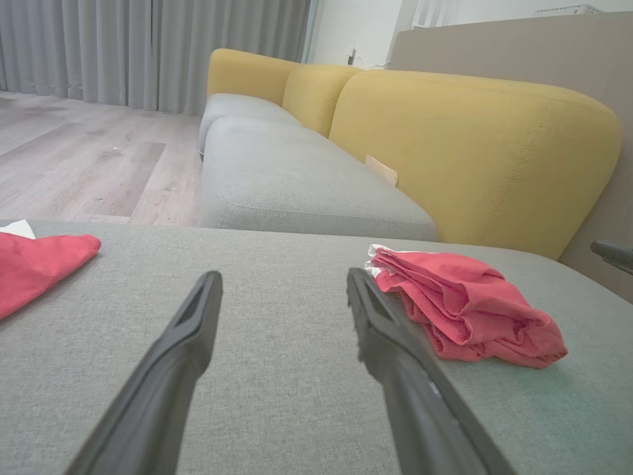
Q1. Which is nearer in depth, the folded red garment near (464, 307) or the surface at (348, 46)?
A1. folded red garment near (464, 307)

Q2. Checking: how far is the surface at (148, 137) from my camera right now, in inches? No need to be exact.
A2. 91

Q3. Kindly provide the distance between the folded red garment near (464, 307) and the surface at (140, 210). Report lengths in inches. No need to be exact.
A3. 51

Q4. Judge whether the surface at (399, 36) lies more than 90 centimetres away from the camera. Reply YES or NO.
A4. YES.

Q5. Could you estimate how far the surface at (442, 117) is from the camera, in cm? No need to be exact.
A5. 93

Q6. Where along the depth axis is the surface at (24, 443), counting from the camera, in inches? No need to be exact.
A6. 6

